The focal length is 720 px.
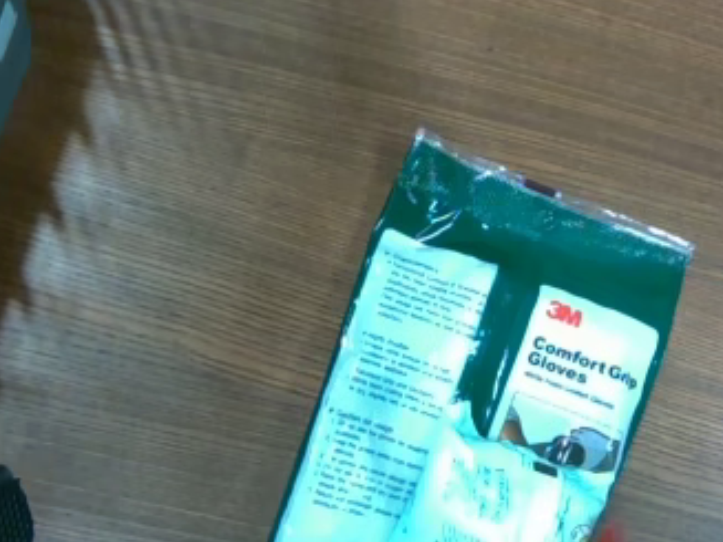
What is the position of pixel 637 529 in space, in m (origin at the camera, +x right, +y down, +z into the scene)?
(0.121, 0.113, 0.310)

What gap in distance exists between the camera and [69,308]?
0.301 meters

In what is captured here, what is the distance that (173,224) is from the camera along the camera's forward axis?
1.009 ft

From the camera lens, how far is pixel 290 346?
306mm

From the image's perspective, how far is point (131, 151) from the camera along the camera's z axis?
30.9cm

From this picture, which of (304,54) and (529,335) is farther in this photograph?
(304,54)

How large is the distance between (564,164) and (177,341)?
0.613ft

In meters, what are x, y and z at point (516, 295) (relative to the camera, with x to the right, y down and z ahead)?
(0.065, 0.010, 0.299)

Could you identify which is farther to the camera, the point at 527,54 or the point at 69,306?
the point at 527,54

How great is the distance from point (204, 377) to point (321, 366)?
0.048m

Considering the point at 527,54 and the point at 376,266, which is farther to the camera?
the point at 527,54

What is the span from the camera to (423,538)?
0.274 metres

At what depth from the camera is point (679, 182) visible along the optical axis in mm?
326

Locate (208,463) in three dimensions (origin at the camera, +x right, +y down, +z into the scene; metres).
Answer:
(-0.062, 0.078, 0.300)

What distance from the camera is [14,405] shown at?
0.972ft

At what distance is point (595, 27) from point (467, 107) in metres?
0.075

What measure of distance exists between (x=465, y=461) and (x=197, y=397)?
0.113 meters

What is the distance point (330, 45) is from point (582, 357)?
0.175 m

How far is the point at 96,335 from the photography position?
0.988 feet

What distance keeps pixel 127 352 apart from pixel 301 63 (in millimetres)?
145

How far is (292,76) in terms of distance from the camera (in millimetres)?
317
